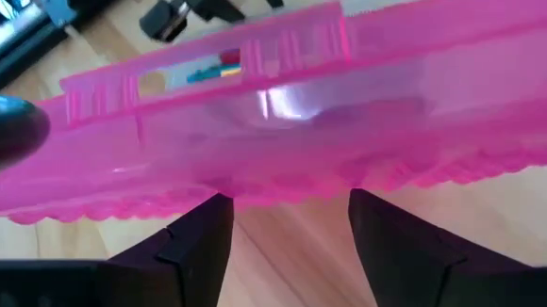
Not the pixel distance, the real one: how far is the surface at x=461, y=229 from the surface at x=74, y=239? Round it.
30 centimeters
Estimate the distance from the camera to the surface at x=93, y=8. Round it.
44 centimeters
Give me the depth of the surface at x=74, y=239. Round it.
26 centimeters
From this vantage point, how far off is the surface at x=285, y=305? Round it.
19 centimeters
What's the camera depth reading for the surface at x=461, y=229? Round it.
18 centimeters
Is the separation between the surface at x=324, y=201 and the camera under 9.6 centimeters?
No
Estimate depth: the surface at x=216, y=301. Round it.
8 centimeters
